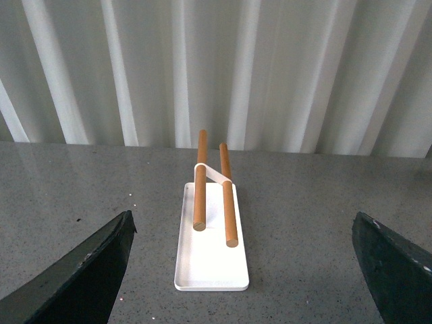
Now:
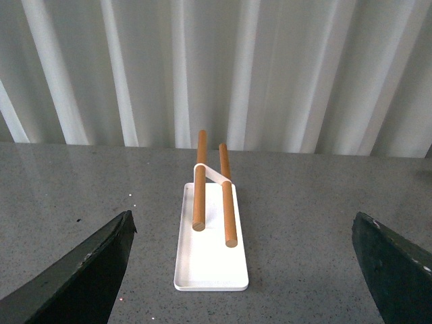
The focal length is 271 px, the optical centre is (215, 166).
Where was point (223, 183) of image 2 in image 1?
[224, 183]
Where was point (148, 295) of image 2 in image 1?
[149, 295]
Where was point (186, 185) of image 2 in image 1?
[186, 185]
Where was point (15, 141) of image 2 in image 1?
[15, 140]
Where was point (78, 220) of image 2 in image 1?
[78, 220]
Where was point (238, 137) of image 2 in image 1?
[239, 137]
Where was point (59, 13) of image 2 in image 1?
[59, 13]
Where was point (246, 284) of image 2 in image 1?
[247, 284]
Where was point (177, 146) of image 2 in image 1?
[177, 146]
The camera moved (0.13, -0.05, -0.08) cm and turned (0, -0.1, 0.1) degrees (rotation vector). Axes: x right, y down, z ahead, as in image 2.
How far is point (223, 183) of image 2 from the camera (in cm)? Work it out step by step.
Match in image 1: (224, 183)
Lens distortion: small
Corrected for the turn = (224, 183) rotated by (0, 0.1, -0.1) degrees = (225, 183)
Shift in x = 225 − 223 = 2 px, too small to triangulate
Depth by eye ≈ 40.9 cm
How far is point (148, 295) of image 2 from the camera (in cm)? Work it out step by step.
Match in image 1: (149, 295)
Lens distortion: small
Corrected for the turn = (149, 295) rotated by (0, 0.1, -0.1) degrees = (150, 295)
Shift in x = 150 − 148 = 2 px, too small to triangulate
Depth by eye ≈ 36.8 cm
